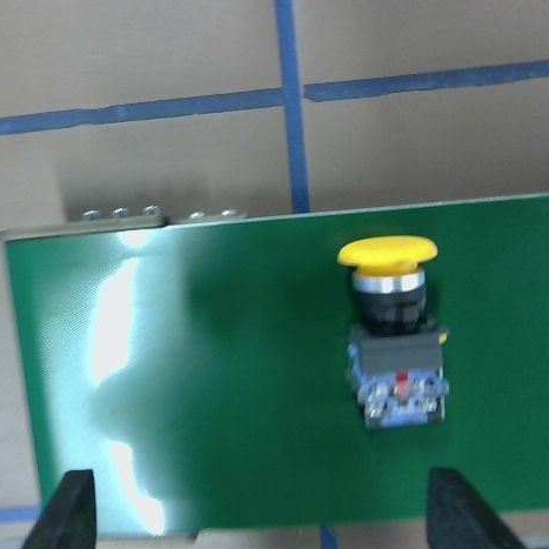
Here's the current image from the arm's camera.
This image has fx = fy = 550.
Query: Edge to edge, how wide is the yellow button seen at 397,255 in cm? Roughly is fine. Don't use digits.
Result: two centimetres
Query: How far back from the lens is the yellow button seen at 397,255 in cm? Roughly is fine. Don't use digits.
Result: twenty-four centimetres
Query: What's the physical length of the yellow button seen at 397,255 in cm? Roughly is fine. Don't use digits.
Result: four centimetres
